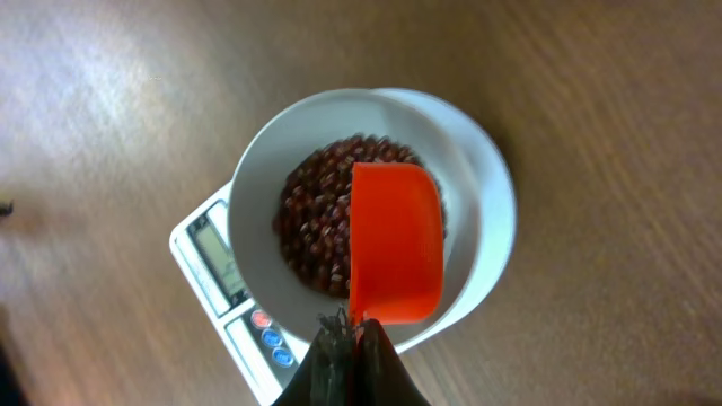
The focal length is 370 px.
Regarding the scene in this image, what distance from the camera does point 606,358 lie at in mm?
221

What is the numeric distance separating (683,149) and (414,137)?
0.533ft

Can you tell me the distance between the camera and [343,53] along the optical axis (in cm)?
25.4

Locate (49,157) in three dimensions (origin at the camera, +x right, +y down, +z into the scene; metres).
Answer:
(-0.266, -0.039, 0.312)

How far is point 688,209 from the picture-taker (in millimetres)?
211

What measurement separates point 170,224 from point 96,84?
0.136 metres

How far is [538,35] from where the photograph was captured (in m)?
0.227

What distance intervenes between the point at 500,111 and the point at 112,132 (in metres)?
0.299

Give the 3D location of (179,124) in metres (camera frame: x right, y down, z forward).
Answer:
(-0.138, -0.060, 0.283)

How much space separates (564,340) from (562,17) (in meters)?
0.200

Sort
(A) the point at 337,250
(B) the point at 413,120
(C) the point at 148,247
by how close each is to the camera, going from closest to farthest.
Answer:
(B) the point at 413,120
(A) the point at 337,250
(C) the point at 148,247

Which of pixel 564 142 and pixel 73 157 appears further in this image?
pixel 73 157

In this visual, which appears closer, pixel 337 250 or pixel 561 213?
pixel 337 250

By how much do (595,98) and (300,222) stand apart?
0.192 m

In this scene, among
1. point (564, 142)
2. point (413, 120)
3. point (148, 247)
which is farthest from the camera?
point (148, 247)

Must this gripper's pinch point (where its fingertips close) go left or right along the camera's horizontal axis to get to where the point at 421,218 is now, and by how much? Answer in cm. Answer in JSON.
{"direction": "right", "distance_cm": 2.0}

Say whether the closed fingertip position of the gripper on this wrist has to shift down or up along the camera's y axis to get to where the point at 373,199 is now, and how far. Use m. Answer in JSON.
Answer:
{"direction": "up", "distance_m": 0.036}

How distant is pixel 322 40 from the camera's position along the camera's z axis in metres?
0.258

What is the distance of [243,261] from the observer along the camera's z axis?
184mm

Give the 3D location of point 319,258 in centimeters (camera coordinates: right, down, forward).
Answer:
(-2.1, 3.1, 20.4)

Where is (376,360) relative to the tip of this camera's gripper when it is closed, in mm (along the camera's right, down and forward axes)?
(4, -5, -26)

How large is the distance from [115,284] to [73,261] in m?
0.046

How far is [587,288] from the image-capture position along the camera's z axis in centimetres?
22.3

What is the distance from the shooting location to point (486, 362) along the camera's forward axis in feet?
0.776

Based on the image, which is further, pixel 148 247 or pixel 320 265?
pixel 148 247

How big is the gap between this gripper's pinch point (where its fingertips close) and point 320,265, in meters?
0.111

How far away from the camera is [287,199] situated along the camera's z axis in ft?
0.690
